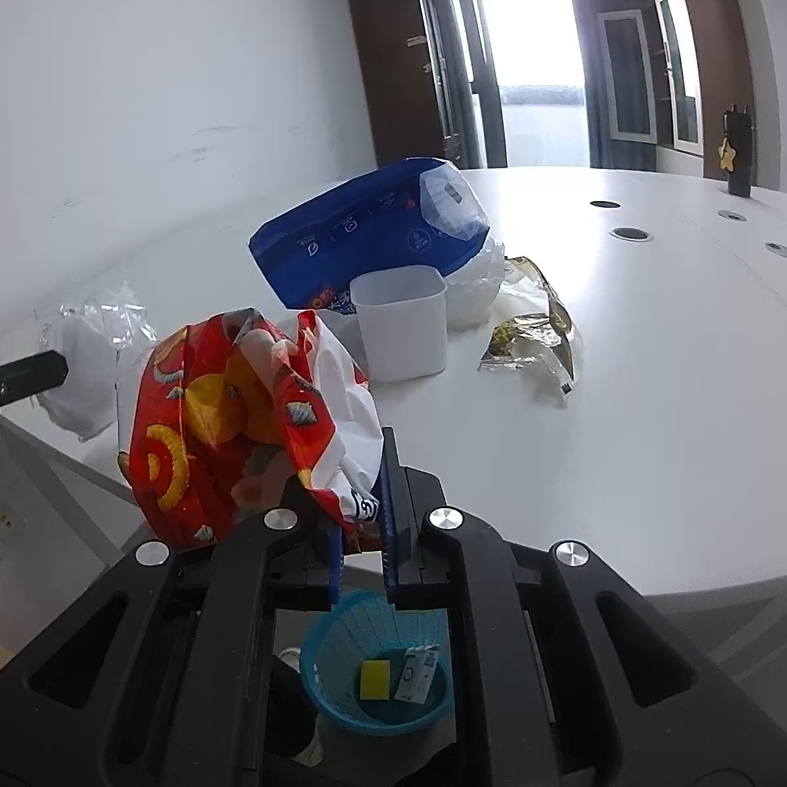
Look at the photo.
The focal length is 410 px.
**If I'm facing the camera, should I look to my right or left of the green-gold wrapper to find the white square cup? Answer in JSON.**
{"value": "right"}

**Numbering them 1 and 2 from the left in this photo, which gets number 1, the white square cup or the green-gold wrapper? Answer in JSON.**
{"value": "the white square cup"}

